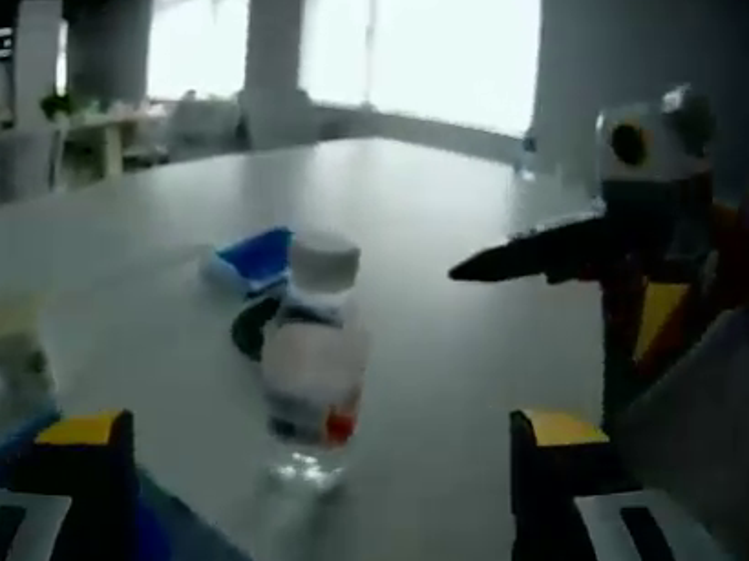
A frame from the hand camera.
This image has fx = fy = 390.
1. Does the white lid @ 322,256 stretch wider than 0.01 meters? (Y/N)
Y
2. How far from the camera would you say the white lid @ 322,256 is? Measure in m.
0.166 meters
